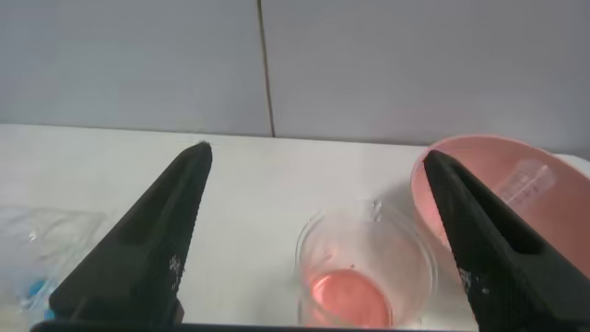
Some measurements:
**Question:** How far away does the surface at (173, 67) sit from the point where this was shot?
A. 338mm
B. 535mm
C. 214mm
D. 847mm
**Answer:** A. 338mm

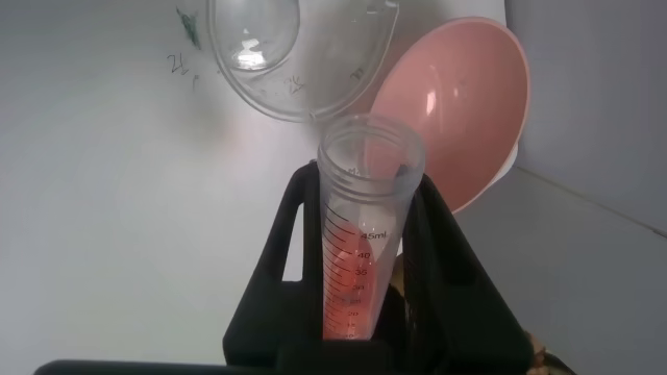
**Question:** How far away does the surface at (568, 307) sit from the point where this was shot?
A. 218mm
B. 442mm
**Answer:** B. 442mm

